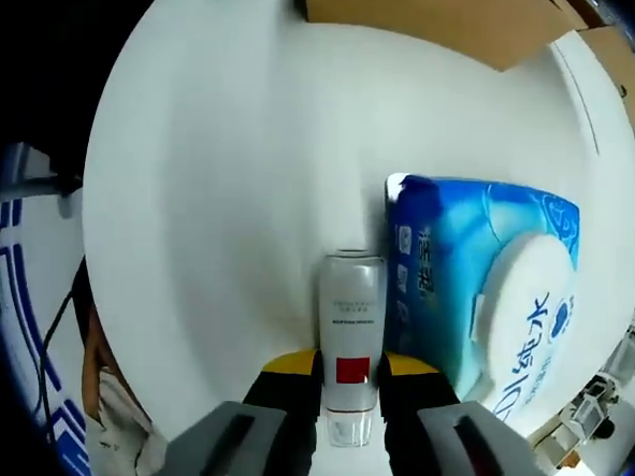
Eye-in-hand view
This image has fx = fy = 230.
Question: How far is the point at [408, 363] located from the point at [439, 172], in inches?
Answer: 4.0 in

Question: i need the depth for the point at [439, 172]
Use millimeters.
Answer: 110 mm

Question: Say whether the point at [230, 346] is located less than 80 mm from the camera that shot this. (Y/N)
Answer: N

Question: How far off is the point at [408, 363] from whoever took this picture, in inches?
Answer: 3.2 in

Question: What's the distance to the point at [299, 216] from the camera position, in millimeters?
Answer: 116 mm

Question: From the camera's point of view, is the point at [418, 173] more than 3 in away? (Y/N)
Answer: Y

